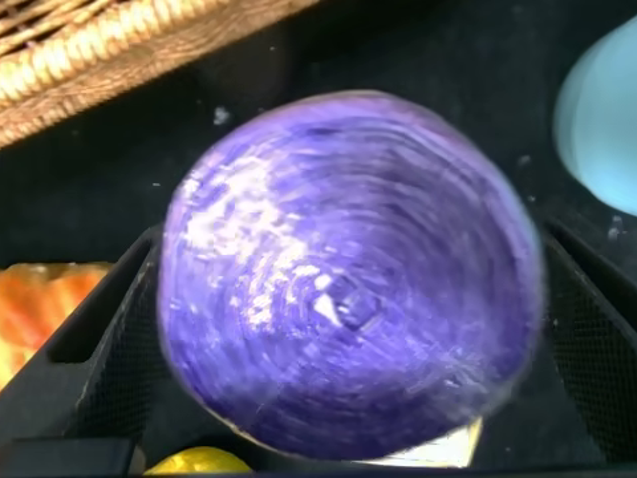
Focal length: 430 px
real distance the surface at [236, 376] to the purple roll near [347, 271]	2.4 cm
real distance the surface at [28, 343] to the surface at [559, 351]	16.0 cm
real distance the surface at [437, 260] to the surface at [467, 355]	1.7 cm
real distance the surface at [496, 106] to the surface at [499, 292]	13.1 cm
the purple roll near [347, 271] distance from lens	6.3 cm
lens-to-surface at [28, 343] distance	14.4 cm
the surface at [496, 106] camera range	17.3 cm
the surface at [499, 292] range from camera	6.6 cm
